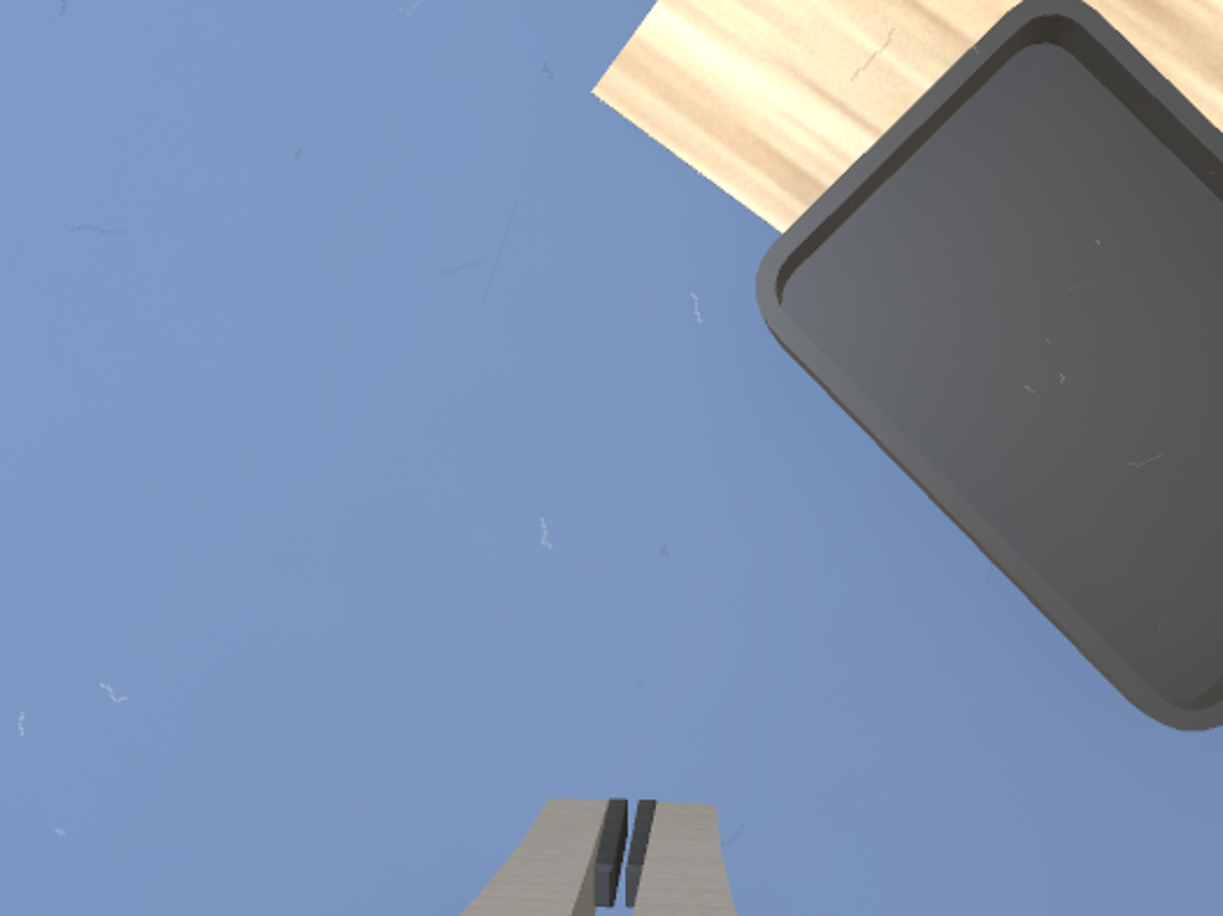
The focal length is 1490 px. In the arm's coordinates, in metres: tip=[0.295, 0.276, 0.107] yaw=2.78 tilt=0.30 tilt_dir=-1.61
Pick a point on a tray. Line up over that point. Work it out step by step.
Tray: at (1126, 366)
Going straight down, the gripper lands at: (749, 702)
Error right in the image: about 0.063 m
Error up in the image: about 0.061 m
Image right, in the arm's axes = (cos(yaw), sin(yaw)) = (cos(2.78), sin(2.78)) = (-0.935, 0.354)
Image up, in the arm's axes = (-sin(yaw), cos(yaw)) = (-0.354, -0.935)
Move = error right * image right + error up * image up = 0.063 * (-0.935, 0.354) + 0.061 * (-0.354, -0.935) = (-0.080, -0.035) m
Target = tip + move = (0.295, 0.276) + (-0.080, -0.035) = (0.215, 0.241) m
Distance to move = sqrt((-0.080)^2 + (-0.035)^2) = 0.087 m
Lined up already (within 0.02 m)? 0.087 >= 0.02, so no
